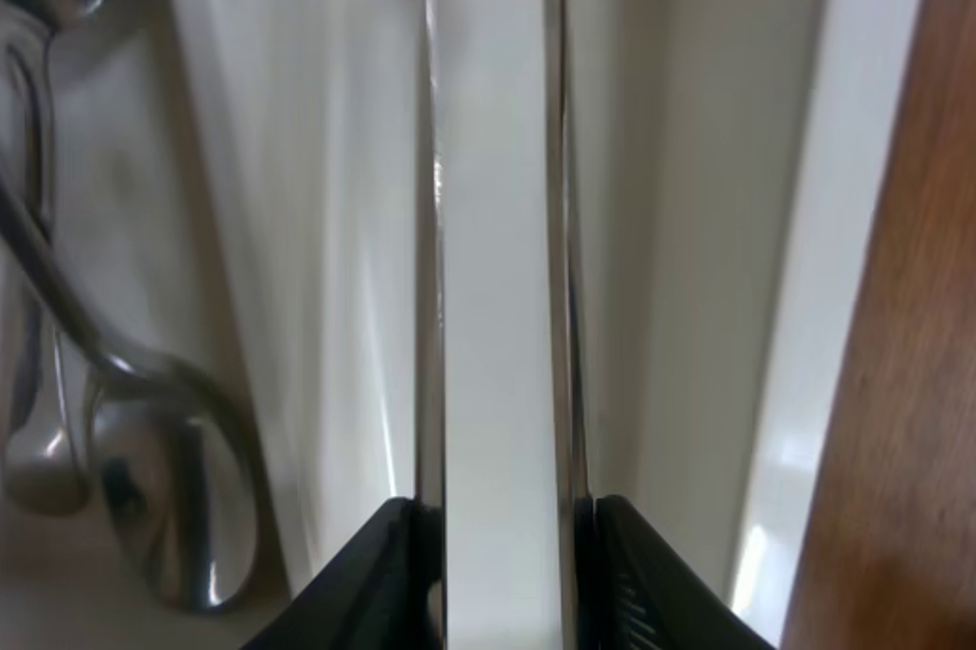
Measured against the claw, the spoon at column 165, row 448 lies left.
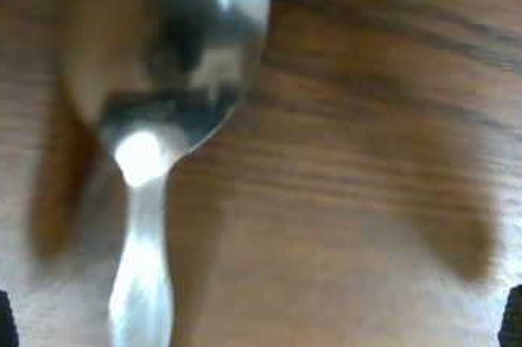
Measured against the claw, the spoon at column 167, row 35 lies left.
